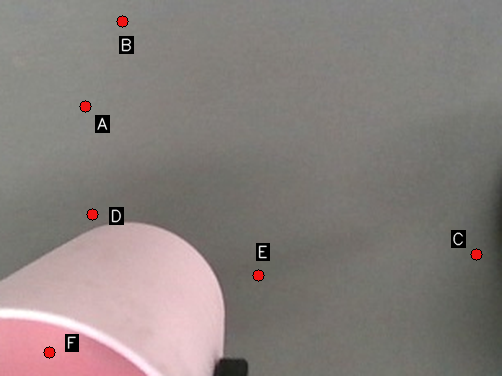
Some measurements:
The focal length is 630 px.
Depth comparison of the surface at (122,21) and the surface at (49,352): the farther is the surface at (122,21).
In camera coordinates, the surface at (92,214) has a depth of 40.2 cm.
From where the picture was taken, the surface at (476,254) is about 41.2 cm away.
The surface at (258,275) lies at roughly 41.6 cm from the camera.
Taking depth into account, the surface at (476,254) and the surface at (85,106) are 26.6 cm apart.
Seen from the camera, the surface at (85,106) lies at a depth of 38.0 cm.
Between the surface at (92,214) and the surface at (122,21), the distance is 12.3 cm.
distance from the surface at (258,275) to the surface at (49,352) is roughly 21.9 cm
